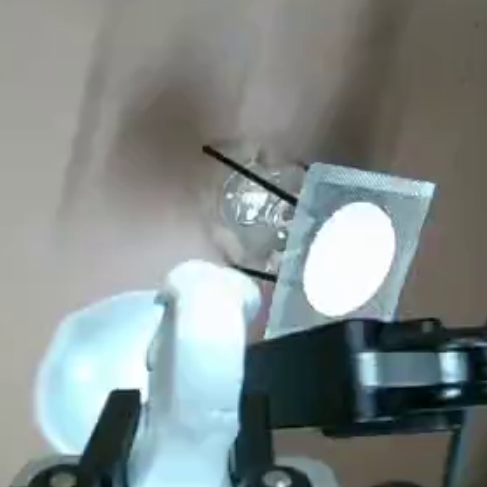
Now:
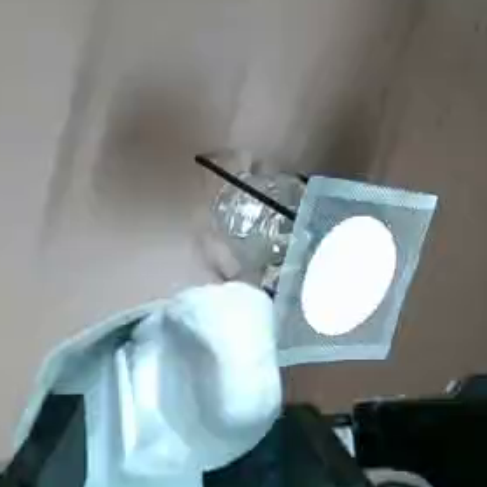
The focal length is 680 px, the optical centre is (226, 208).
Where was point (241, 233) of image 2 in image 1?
[247, 220]
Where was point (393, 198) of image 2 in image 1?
[391, 185]
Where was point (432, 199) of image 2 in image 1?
[429, 187]
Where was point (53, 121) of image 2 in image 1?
[68, 111]
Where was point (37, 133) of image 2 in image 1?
[53, 122]
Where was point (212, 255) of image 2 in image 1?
[219, 241]
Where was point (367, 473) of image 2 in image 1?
on the gripper
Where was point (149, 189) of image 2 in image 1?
[159, 176]
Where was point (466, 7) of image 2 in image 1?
[467, 3]
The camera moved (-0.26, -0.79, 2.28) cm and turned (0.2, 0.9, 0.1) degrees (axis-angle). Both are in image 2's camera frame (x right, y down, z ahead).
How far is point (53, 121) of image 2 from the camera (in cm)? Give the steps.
Same point in image 1: (68, 111)
Lens distortion: small
Without the rotation = (68, 111) rotated by (-0.2, -0.9, -0.1) degrees = (57, 113)
Disparity in y = 113 - 121 = -8 px, too small to triangulate
Depth by eye ≈ 43.3 cm
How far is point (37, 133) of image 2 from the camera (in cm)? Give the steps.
Same point in image 1: (53, 122)
Lens distortion: small
Without the rotation = (53, 122) rotated by (-0.2, -0.9, -0.1) degrees = (42, 124)
Disparity in y = 124 - 133 = -9 px, too small to triangulate
Depth by eye ≈ 42.9 cm
